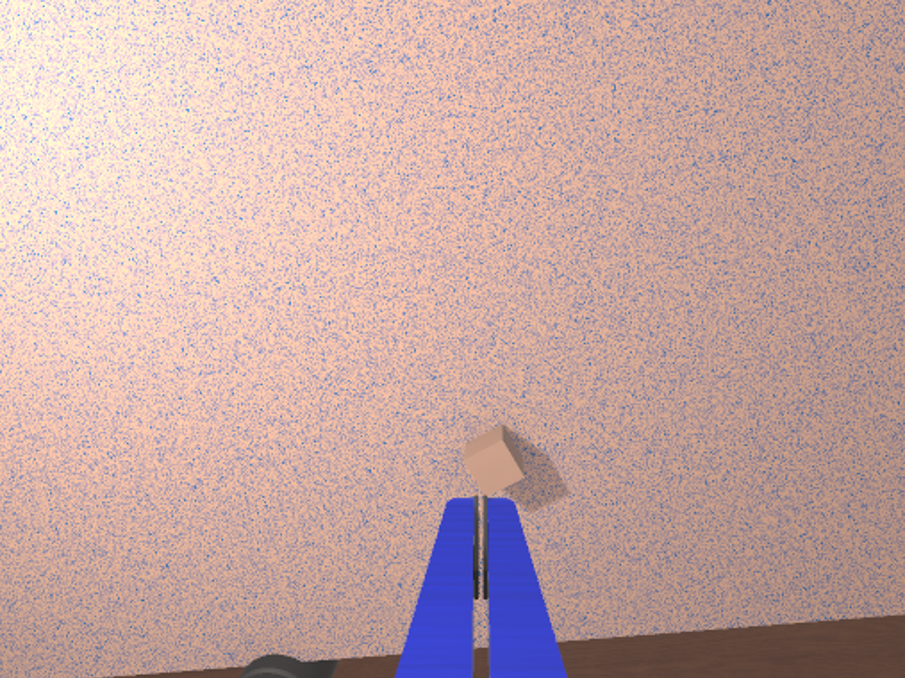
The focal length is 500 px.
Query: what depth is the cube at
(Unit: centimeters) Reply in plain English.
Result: From the viewpoint of this photo, the cube is 42.6 centimeters away.
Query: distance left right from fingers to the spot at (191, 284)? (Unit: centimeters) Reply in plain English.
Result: Seen from the wrist camera, the spot at (191, 284) is offset from the fingertips by 26.2 centimeters to the left.
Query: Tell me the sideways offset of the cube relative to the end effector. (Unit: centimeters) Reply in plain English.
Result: Lining my fingers up with the cube takes a sideways move of 1.4 centimeters to the right.
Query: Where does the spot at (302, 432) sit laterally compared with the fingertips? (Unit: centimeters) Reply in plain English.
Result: The sideways correction needed to align the end effector with the spot at (302, 432) is 16.6 centimeters to the left.
